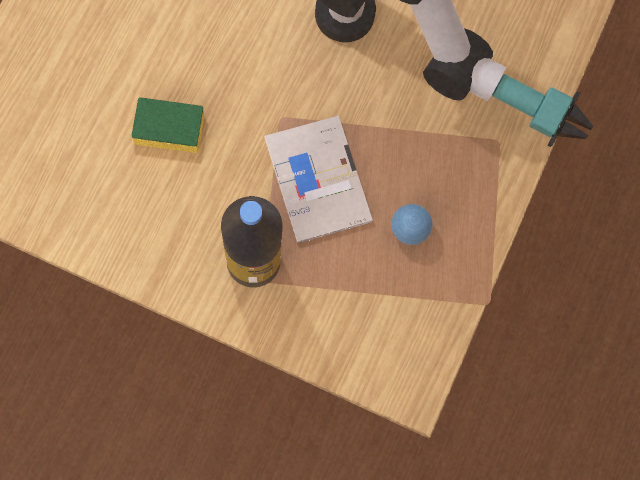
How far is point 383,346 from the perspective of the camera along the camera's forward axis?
1792 millimetres

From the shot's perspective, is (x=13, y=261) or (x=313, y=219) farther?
(x=13, y=261)

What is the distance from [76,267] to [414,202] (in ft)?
1.85

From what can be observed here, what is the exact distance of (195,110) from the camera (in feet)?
6.00

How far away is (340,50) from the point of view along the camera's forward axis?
6.262ft

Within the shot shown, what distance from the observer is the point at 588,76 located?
260.9 cm

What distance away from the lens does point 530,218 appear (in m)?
2.52

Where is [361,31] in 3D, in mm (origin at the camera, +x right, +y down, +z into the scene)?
(70, -353, 1884)

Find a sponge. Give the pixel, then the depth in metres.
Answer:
(168, 125), 1.821 metres

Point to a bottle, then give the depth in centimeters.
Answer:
(252,240), 155.4 centimeters

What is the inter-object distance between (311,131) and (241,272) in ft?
0.97

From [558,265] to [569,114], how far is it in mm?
807

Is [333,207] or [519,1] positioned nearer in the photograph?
[333,207]

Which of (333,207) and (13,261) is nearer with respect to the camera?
(333,207)

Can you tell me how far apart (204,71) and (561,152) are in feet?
3.32

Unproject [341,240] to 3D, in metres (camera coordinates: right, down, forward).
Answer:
(0.035, 0.001, 1.829)

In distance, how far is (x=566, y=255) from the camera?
2504 millimetres

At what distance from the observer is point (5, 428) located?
92.80 inches

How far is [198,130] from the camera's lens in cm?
182.1
